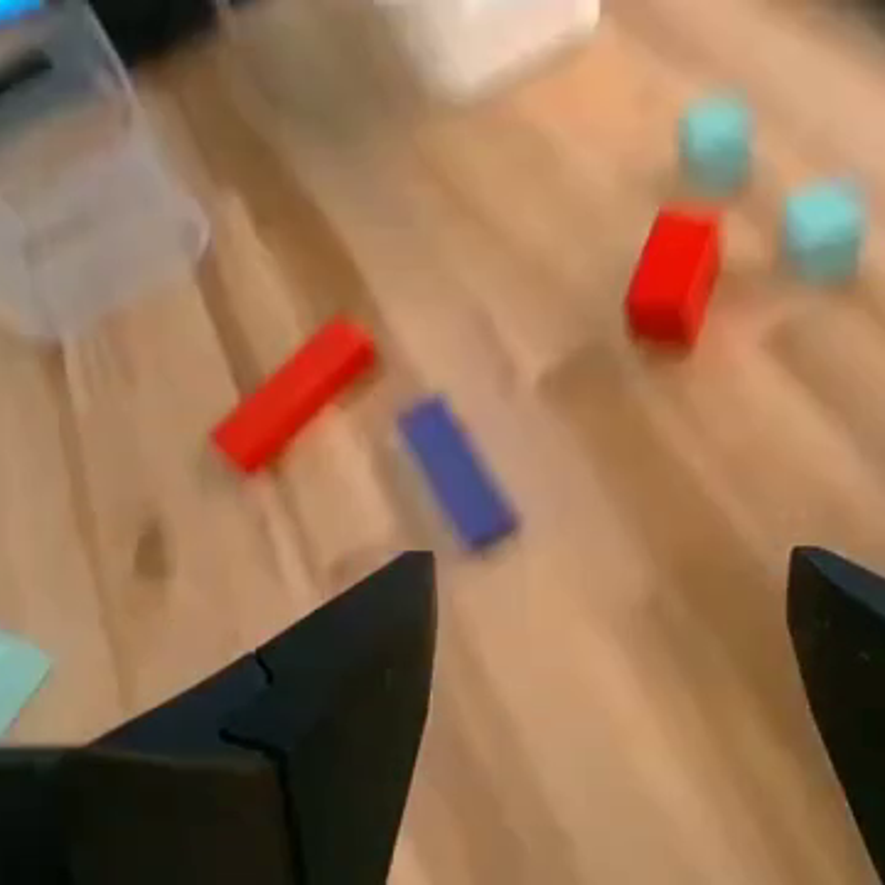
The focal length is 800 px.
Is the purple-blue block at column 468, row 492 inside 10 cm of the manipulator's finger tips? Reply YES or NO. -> NO
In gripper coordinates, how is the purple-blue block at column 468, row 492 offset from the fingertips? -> 4.4 cm to the left, 8.1 cm down, 21.1 cm forward
